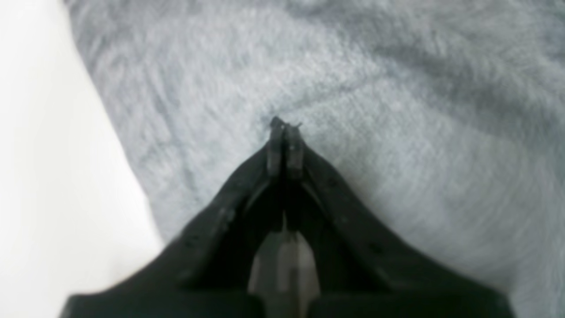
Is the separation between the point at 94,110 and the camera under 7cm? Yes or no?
No
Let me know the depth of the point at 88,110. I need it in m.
Approximately 0.149m
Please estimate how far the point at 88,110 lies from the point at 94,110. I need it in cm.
Approximately 0.4cm
